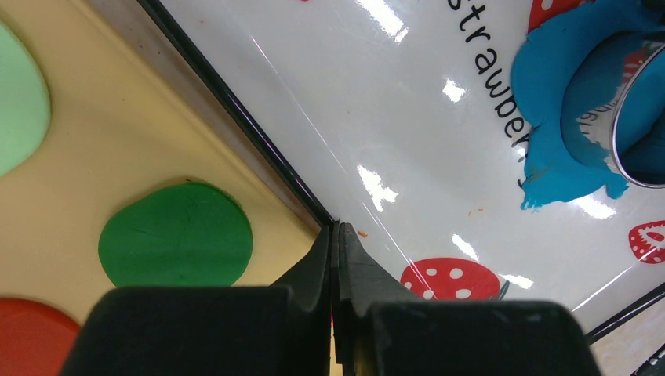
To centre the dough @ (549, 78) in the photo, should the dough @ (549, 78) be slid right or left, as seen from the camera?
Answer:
left
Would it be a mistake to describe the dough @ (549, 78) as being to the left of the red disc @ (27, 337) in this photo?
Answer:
yes
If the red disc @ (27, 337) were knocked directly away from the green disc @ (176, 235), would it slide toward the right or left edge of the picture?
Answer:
left
